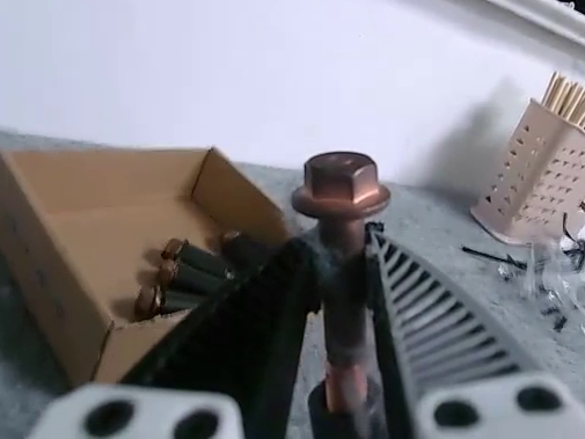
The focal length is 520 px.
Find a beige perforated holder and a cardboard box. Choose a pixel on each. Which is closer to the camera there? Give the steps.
Beige perforated holder: pixel (558, 169), depth ≈ 57.4 cm
Cardboard box: pixel (82, 221), depth ≈ 34.5 cm
Compare the depths: 34.5 < 57.4
Closer to the camera: cardboard box
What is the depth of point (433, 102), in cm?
60.2
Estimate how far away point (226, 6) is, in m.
0.442
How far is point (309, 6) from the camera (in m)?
0.476
